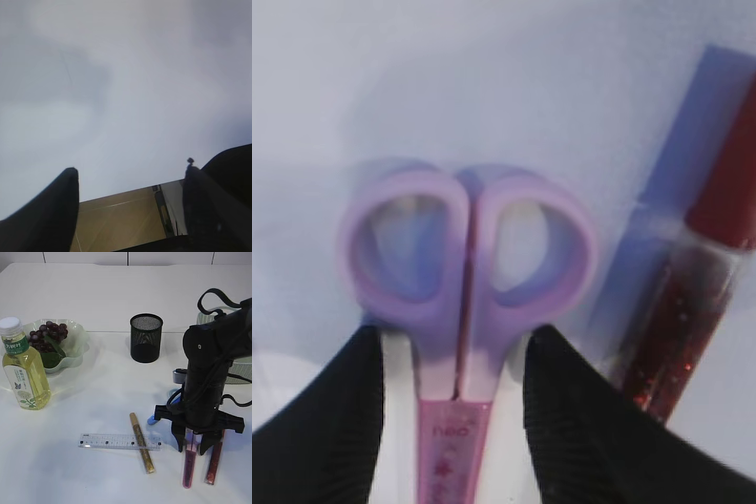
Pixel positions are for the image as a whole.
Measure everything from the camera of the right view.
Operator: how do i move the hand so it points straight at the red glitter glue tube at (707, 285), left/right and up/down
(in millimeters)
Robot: Approximately 50 millimeters right and 22 millimeters up.
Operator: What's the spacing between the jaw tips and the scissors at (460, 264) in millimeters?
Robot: Estimated at 25 millimeters.
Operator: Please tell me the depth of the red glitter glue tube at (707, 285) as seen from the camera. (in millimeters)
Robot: The red glitter glue tube at (707, 285) sits about 101 millimeters away.
